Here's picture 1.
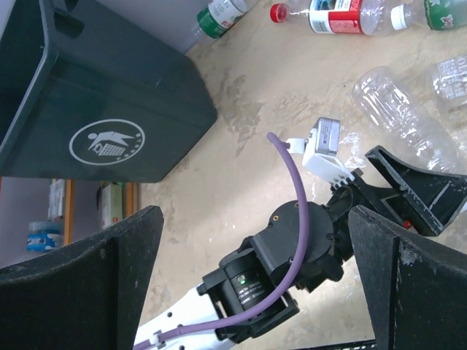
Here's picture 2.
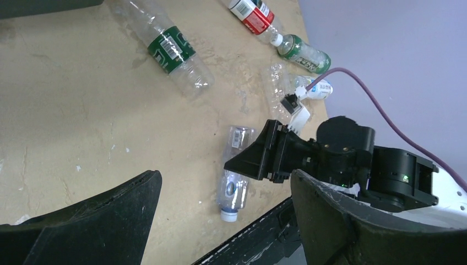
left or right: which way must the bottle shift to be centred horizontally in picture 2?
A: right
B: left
A: right
